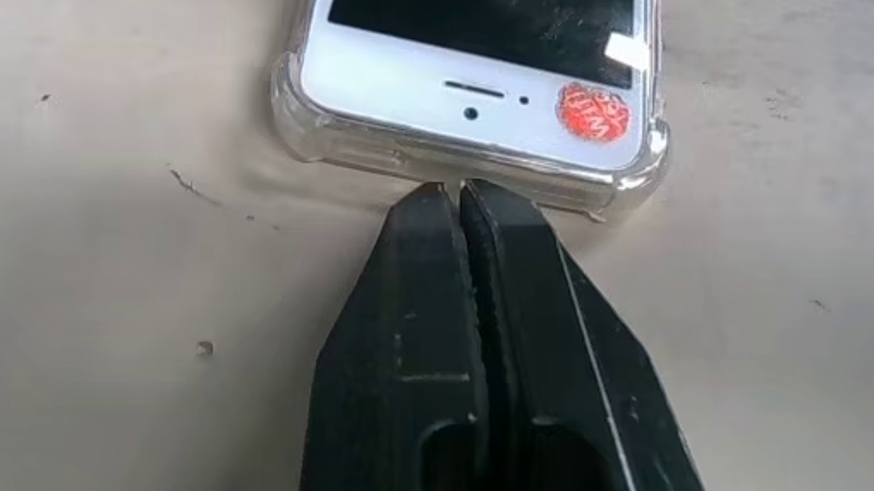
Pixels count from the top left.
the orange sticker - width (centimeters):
1.1
